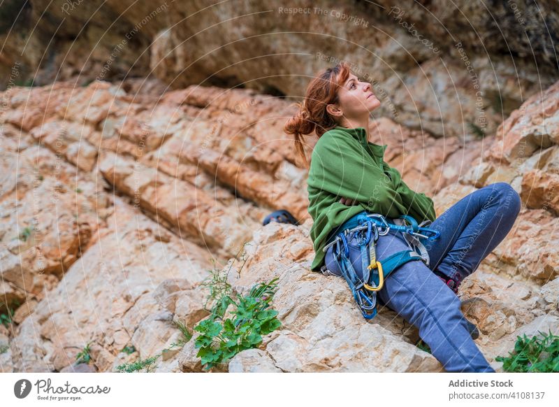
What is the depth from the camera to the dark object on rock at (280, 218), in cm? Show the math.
Opposite edges: (262, 222), (298, 222)
True size across the line of sight ≈ 39.5 cm
Size in the image = 298 − 262 = 36 px
Focal length ≈ 520 px
Depth = focal length × true size / size in the image = 520 × 39.5 / 36 = 570.6 cm
